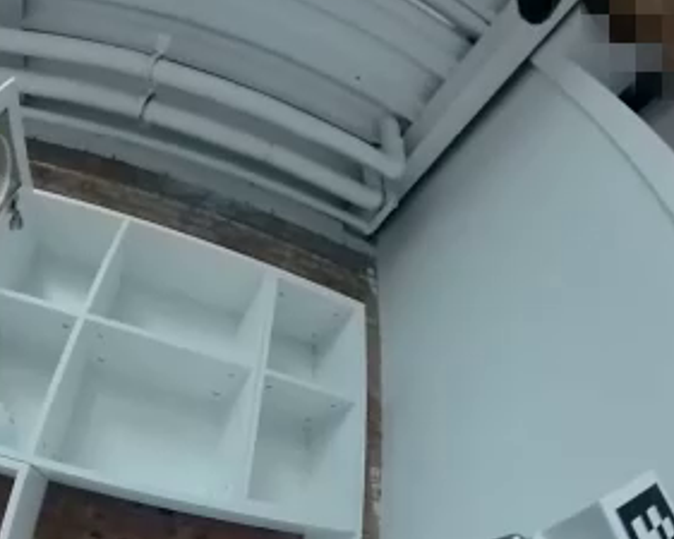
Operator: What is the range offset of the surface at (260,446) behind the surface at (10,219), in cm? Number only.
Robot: 21.2
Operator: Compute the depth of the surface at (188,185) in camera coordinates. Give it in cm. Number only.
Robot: 154.1
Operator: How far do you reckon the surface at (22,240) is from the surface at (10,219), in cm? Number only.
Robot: 10.7
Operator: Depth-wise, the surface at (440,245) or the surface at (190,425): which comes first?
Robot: surface at (190,425)
